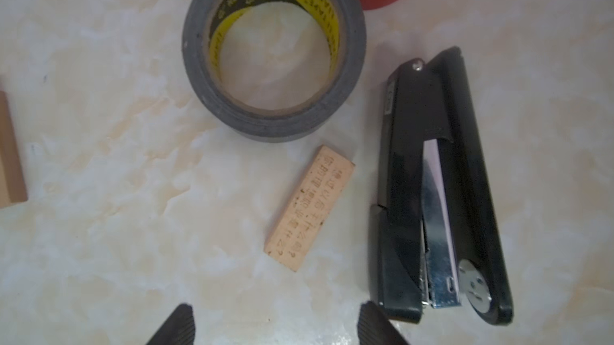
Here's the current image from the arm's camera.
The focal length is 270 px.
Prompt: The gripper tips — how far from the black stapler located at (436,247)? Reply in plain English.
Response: roughly 11.8 cm

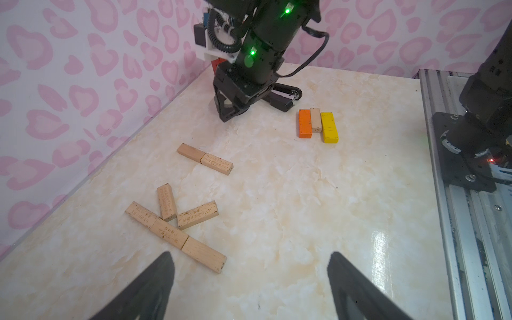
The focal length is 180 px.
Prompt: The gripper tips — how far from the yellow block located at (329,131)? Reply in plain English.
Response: roughly 39.4 cm

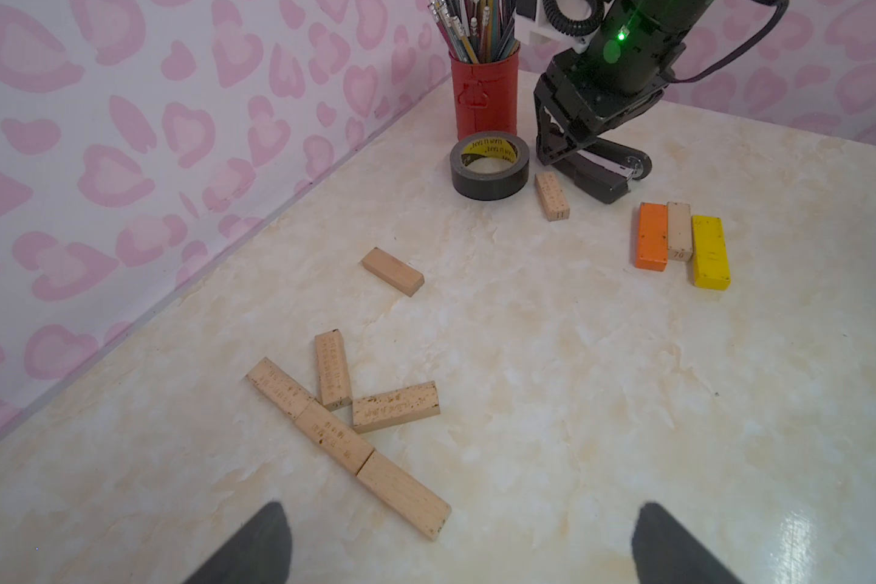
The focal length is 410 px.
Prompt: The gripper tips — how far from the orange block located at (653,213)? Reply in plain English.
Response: roughly 44.6 cm

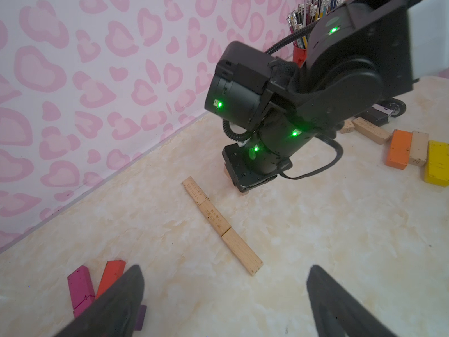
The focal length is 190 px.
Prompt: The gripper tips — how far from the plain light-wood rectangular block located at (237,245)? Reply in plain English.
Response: roughly 23.4 cm

